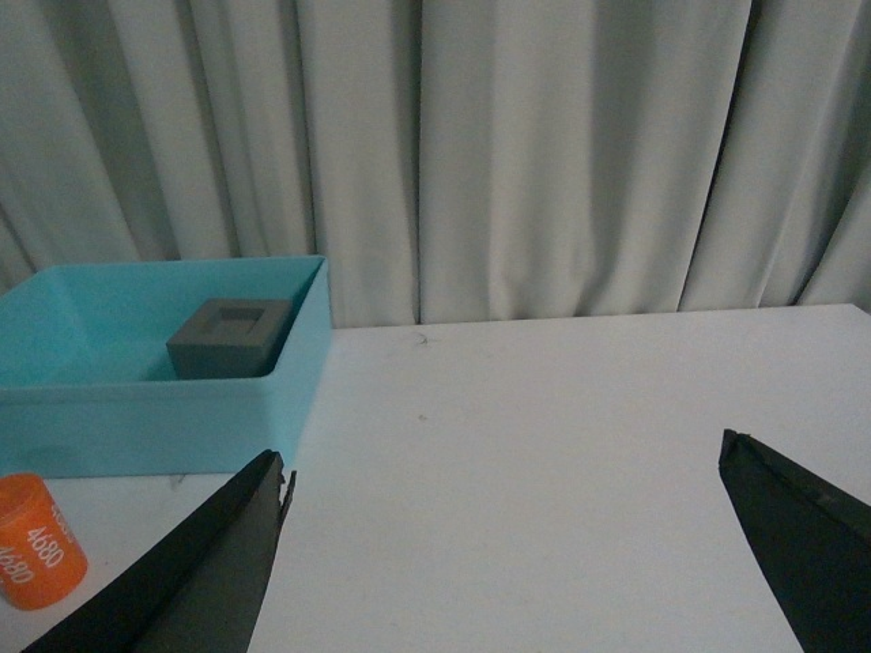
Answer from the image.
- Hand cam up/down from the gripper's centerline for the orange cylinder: Down.
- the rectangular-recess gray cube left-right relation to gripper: Left.
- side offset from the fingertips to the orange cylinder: Left by 0.26 metres.
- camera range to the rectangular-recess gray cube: 0.49 metres.
